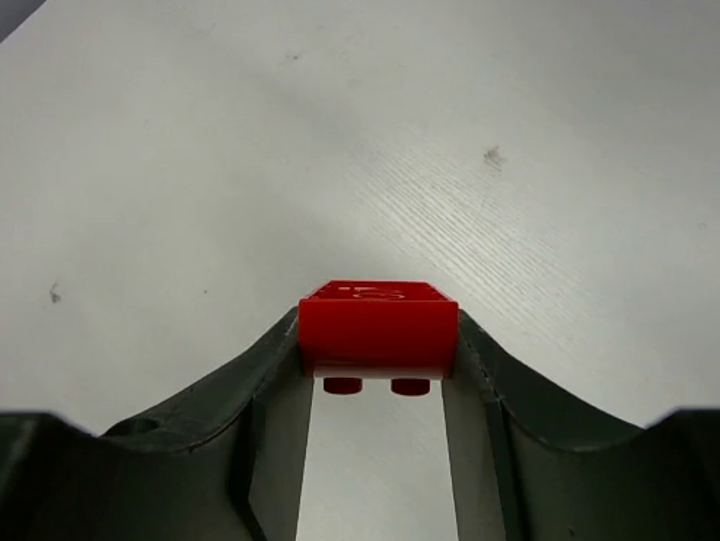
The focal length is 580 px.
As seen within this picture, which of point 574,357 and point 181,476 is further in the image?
point 574,357

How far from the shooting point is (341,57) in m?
0.460

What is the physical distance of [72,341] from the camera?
0.442 metres

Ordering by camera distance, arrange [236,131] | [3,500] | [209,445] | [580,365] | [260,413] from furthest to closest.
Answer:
[236,131], [580,365], [260,413], [209,445], [3,500]

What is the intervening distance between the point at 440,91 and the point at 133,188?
0.854ft

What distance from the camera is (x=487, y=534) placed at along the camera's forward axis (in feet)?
0.267

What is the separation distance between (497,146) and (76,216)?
344mm

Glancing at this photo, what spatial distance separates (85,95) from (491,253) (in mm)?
394

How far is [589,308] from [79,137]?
0.441 metres

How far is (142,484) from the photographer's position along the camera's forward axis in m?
0.049

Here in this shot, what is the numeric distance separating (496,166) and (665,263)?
0.126m

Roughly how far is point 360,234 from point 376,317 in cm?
28.9

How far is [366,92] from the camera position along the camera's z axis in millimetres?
443

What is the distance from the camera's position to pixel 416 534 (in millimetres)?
341

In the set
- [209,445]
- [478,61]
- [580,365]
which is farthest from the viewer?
[478,61]

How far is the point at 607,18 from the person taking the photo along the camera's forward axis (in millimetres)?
410

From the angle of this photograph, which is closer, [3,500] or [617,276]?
[3,500]

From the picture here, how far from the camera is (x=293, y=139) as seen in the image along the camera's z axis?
447 millimetres

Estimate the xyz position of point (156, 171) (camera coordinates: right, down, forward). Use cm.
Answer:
(-16.7, -8.2, 47.1)

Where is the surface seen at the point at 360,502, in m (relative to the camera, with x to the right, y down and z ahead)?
(0.001, 0.140, 0.355)

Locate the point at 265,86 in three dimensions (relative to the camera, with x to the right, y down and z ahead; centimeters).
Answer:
(-7.8, -15.2, 47.0)

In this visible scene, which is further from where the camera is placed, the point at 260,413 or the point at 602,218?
the point at 602,218

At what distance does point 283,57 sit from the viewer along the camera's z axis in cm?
47.5
